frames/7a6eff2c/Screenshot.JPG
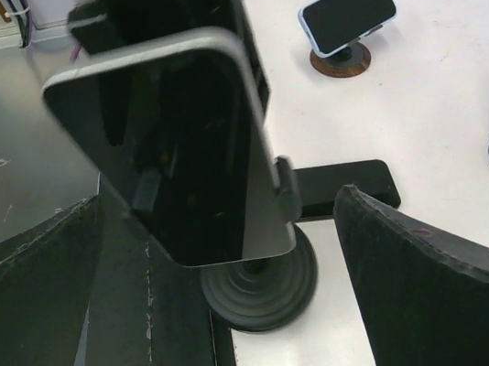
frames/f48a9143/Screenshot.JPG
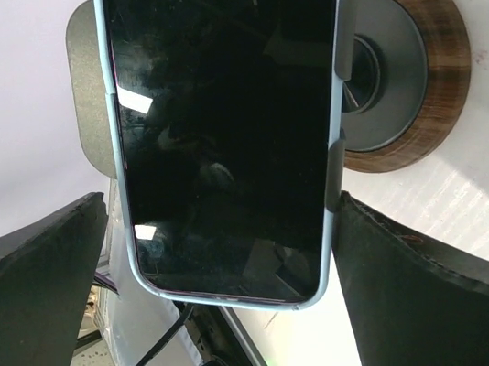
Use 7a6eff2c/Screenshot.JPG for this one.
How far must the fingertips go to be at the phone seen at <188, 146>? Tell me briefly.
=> I estimate 0.9 in.
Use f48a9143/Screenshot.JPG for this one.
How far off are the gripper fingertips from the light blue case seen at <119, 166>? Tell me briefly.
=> roughly 1.5 in
